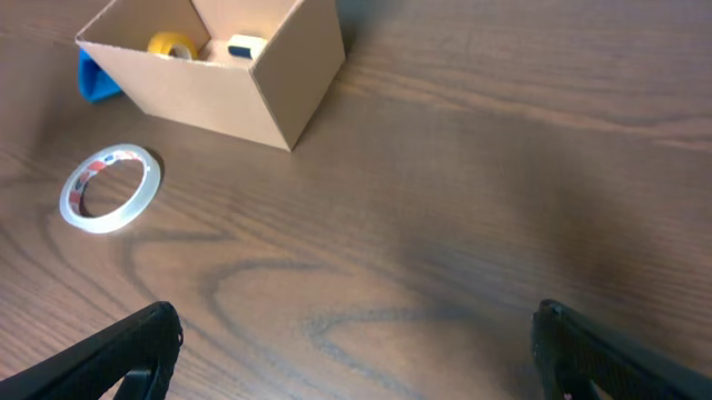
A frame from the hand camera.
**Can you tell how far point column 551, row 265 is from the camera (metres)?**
about 0.255 m

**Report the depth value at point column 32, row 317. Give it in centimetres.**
about 29.7 cm

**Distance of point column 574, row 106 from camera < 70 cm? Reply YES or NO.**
YES

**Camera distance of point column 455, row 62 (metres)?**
about 0.367 m

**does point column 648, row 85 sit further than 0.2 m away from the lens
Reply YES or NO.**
YES

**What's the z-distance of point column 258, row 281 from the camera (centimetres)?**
about 28.3 cm

